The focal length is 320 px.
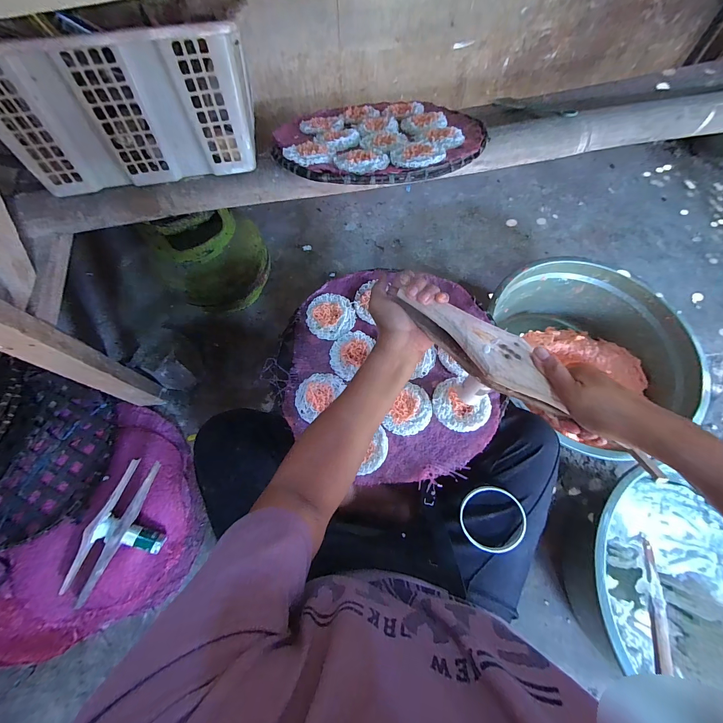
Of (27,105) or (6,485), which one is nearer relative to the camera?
(27,105)

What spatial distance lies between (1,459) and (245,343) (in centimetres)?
56.6

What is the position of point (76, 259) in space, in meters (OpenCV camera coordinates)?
(-0.774, -0.277, 0.879)

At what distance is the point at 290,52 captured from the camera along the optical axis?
2.549 feet

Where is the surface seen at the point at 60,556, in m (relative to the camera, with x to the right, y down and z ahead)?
(-0.578, 0.375, 0.618)

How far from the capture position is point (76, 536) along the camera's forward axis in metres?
0.63

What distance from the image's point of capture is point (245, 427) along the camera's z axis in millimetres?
510

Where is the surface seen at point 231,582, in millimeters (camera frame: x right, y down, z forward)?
(-94, 159, 232)

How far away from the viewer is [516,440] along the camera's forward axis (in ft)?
1.60

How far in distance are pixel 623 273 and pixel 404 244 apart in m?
0.54

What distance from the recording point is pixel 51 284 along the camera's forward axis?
509 mm

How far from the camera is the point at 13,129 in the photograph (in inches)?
16.70

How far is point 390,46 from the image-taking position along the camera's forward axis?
0.80 meters

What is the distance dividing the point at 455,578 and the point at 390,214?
0.96 meters

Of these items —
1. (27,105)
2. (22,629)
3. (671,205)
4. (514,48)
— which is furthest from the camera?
(671,205)

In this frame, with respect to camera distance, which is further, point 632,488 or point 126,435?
point 126,435

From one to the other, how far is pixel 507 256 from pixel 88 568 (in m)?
1.23

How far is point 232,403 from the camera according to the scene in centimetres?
78.5

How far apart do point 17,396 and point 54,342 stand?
0.41 m

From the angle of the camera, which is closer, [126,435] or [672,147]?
[126,435]

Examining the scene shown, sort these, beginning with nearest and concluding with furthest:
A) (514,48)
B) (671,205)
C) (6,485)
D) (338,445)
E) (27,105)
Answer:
(338,445) < (27,105) < (6,485) < (514,48) < (671,205)

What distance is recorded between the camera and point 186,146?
48.4 cm

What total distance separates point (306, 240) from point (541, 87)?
2.697 ft
